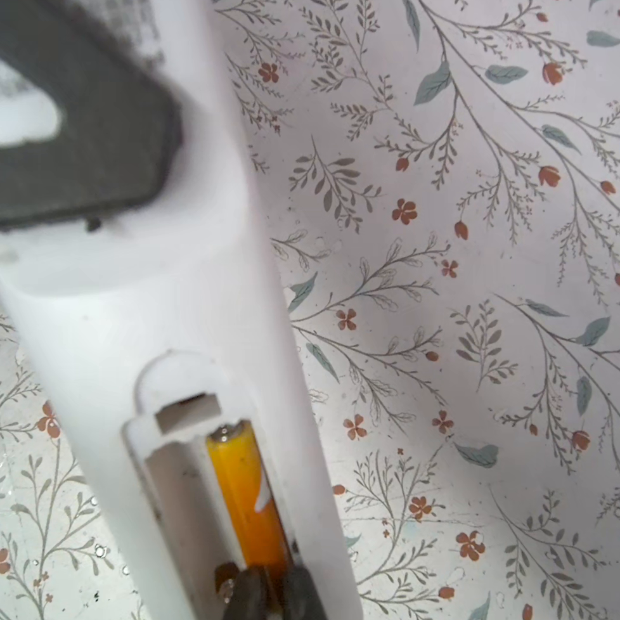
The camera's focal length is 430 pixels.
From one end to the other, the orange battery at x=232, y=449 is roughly 0.036 meters.
